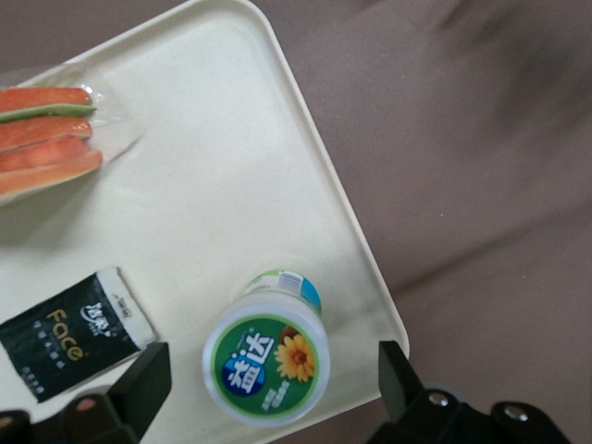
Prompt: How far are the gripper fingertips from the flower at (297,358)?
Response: 0.013 m

